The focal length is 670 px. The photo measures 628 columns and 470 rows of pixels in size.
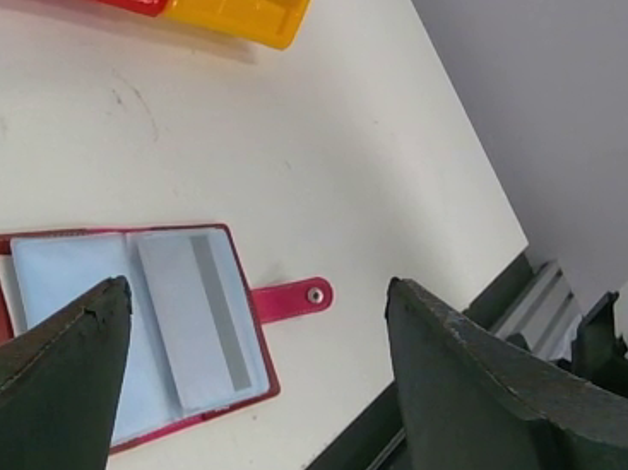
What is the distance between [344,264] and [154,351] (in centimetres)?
19.5

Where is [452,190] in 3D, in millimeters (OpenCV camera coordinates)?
(135, -44, 672)

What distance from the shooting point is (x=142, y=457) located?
0.991 ft

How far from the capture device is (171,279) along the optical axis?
339mm

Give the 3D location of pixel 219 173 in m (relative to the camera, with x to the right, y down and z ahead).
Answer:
(-0.059, -0.038, 0.412)

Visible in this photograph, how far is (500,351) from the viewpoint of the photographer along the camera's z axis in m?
0.101

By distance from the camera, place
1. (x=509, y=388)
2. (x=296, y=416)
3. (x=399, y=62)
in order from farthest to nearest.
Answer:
(x=399, y=62) → (x=296, y=416) → (x=509, y=388)

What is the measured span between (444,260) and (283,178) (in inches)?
8.16

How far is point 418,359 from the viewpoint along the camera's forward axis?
121mm

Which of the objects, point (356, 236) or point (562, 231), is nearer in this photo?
point (356, 236)

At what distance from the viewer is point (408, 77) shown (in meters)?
0.691

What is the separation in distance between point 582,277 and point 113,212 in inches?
25.31

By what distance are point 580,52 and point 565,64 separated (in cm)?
2.0

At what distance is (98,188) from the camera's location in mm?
334

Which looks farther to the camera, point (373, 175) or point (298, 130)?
point (373, 175)

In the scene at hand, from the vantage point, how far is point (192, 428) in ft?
1.080

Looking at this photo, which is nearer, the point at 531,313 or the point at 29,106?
the point at 29,106

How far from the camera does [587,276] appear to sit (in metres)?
0.816

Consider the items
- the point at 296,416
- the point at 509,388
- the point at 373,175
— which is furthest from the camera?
the point at 373,175

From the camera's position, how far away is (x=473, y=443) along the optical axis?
3.55 inches

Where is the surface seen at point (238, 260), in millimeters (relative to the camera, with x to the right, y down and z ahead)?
(-44, 15, 388)

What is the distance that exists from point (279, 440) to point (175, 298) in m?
0.103

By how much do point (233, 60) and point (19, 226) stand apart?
0.727 ft
